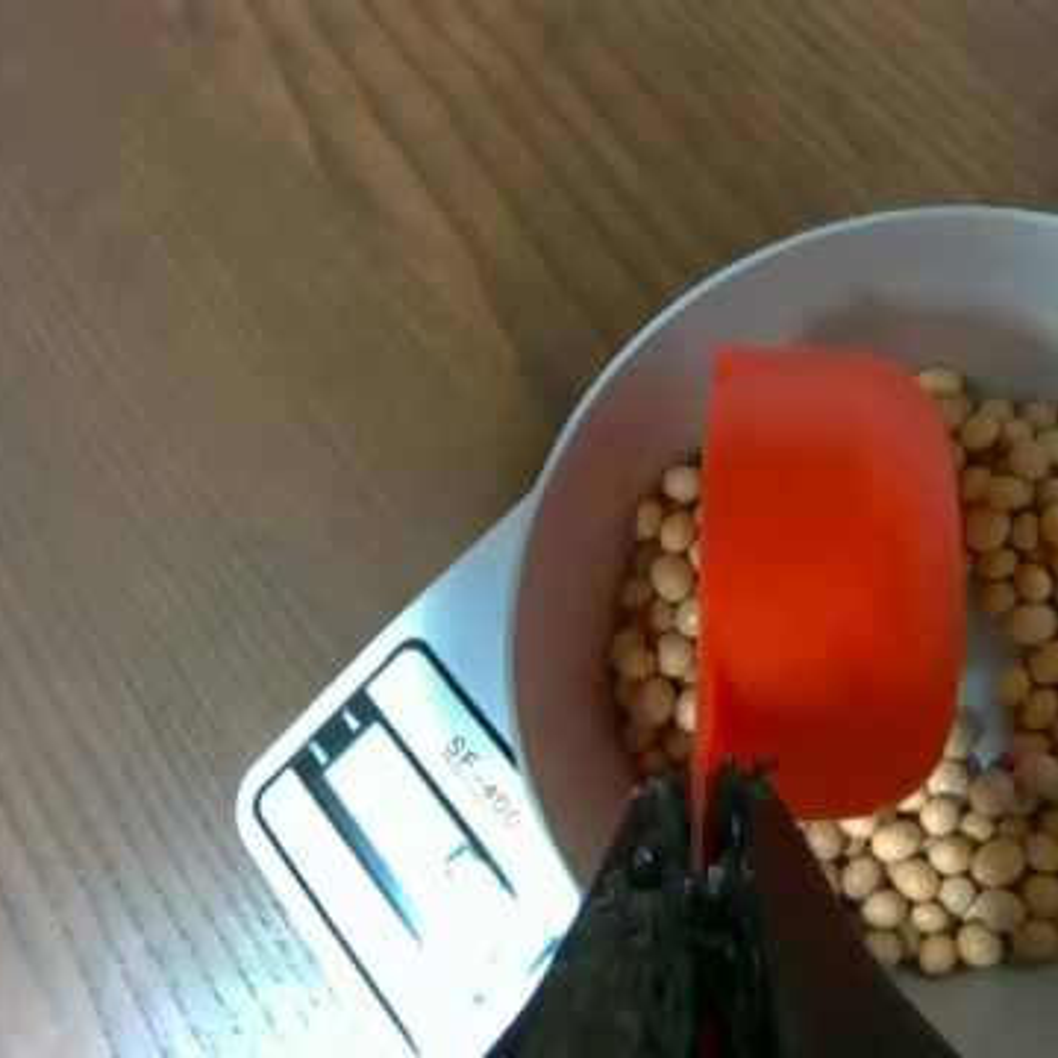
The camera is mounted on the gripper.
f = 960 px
I'm wondering whether the scoop seen at (x=833, y=583) is less wide than 1.4 centimeters. (yes/no)
no

What is the maximum extent of the scoop seen at (x=833, y=583)? Round it.
6 centimeters

For the scoop seen at (x=833, y=583) and the scale seen at (x=395, y=836), whose distance to the camera is larger?
the scale

